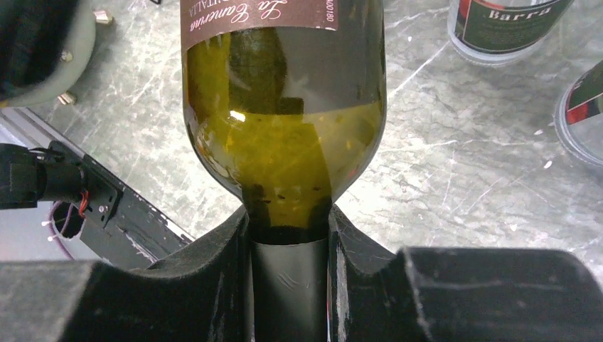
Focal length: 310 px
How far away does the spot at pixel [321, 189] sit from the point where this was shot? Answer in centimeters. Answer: Looks like 10.5 cm.
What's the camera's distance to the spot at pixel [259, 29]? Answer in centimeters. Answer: 8.6 cm from the camera.
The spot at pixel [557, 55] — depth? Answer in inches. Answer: I'd say 11.5 in.
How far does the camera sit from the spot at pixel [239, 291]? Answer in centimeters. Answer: Depth: 10.0 cm.
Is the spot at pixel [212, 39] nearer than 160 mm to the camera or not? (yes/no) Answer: yes
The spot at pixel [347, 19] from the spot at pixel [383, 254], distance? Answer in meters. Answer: Looks like 0.067 m.
